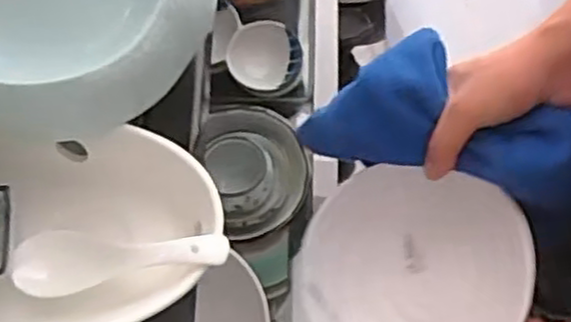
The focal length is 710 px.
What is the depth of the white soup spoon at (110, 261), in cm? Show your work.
Edge pixels: (11, 261), (225, 261)
Physical span parallel to the image plane ≈ 12.3 cm
Span in the image = 225 − 11 = 214 px
Distance = focal length × physical span / span in the image = 710 × 12.3 / 214 = 40.8 cm
